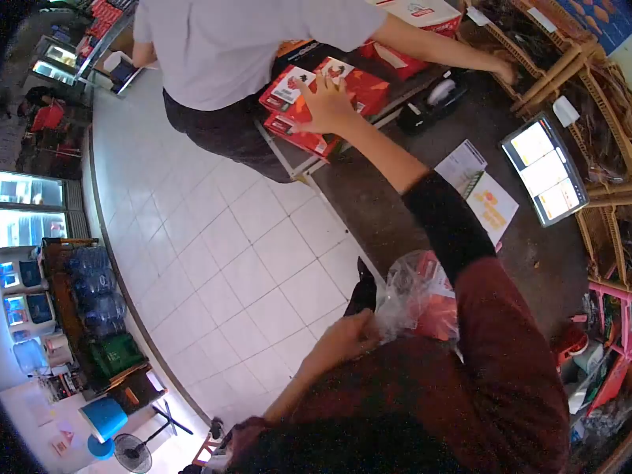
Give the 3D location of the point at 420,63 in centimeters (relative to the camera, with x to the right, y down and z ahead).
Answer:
(23.2, -40.3, 41.4)

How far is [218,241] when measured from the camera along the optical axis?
1.541m

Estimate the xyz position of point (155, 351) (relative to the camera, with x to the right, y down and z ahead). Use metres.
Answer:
(-1.556, 1.086, 1.752)

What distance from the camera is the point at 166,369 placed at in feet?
5.629

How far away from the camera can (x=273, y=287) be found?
1.449 m

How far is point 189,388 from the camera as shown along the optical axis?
168.1 centimetres

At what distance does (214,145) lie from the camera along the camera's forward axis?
665mm

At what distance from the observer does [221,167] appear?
1.518 metres

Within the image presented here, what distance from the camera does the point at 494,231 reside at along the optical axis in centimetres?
38.5

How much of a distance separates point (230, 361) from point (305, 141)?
1.604m

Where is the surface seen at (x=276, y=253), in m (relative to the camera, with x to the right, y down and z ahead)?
(-0.238, 0.100, 1.444)

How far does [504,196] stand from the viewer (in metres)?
0.376

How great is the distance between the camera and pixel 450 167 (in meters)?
0.466

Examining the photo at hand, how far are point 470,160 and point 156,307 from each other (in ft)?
7.599
